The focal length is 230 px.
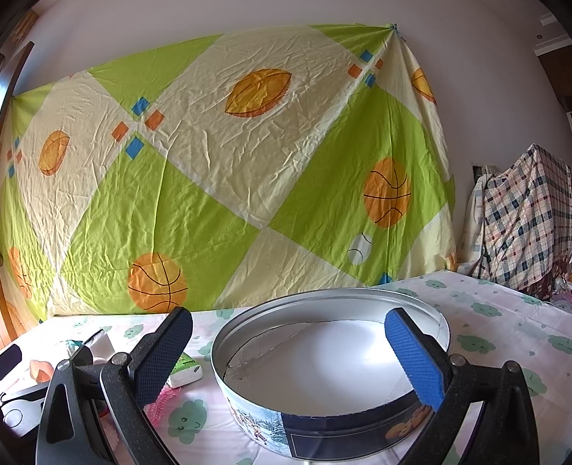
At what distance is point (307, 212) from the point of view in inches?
19.26

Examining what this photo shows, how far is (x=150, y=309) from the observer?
17.61 inches

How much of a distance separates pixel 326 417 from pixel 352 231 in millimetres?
429

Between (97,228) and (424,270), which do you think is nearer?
(97,228)

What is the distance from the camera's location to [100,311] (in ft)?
1.396

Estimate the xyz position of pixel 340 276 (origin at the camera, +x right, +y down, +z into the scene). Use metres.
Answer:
(0.125, 0.099, 0.512)

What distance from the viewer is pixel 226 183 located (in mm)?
436

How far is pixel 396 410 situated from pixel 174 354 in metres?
0.148

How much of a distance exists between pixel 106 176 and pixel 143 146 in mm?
110

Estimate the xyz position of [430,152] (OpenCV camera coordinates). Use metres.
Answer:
(0.367, -0.208, 0.484)

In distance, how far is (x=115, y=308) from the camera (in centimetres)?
42.9

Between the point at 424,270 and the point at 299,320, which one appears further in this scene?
the point at 424,270

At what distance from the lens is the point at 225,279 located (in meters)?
0.475

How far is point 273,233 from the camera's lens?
18.78 inches

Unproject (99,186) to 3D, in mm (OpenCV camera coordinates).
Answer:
(-413, -107, 386)

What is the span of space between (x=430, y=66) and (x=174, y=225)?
2.862ft

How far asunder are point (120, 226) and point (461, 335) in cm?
65.4

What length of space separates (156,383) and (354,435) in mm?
140

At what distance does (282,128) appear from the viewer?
1.461 ft

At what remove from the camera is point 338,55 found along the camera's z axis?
450mm

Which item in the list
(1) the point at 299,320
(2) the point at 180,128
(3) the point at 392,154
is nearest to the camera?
(1) the point at 299,320

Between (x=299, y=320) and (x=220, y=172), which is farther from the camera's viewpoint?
(x=220, y=172)

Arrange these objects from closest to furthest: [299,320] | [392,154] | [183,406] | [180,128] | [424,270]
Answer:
[183,406]
[299,320]
[180,128]
[392,154]
[424,270]
